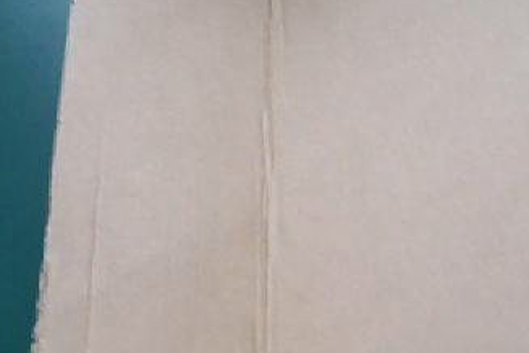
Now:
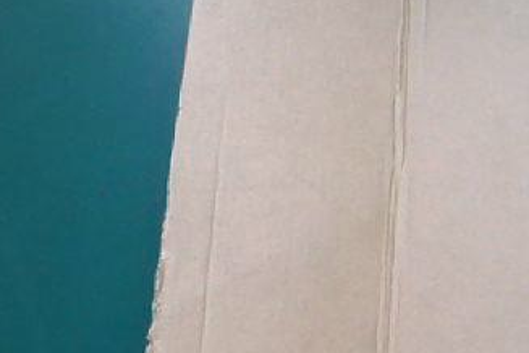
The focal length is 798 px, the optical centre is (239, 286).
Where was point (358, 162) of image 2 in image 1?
[229, 172]
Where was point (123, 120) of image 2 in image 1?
[1, 142]
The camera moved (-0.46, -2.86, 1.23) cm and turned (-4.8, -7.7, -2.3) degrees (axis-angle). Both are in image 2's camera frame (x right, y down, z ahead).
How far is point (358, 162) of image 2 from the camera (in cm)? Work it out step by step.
Same point in image 1: (229, 172)
Lens distortion: small
Corrected for the turn = (229, 172) rotated by (4.8, 7.7, 2.3) degrees = (344, 103)
Shift in y = 103 − 162 = -59 px
Pixels from centre = 103 − 286 = -183 px
Depth = (focal length × move down − pixels from centre × move ahead) / shift = (798 × (-2.86) − (-183) × 1.23) / (-59) = (-2282.28 − (-225.09)) / (-59) = -2057.19 / (-59) = 34.9 cm
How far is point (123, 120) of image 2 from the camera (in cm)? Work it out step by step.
Same point in image 1: (1, 142)
Lens distortion: small
Corrected for the turn = (1, 142) rotated by (4.8, 7.7, 2.3) degrees = (118, 70)
Shift in y = 70 − 120 = -50 px
Pixels from centre = 70 − 286 = -216 px
Depth = (focal length × move down − pixels from centre × move ahead) / shift = (798 × (-2.86) − (-216) × 1.23) / (-50) = (-2282.28 − (-265.68)) / (-50) = -2016.6 / (-50) = 40.3 cm
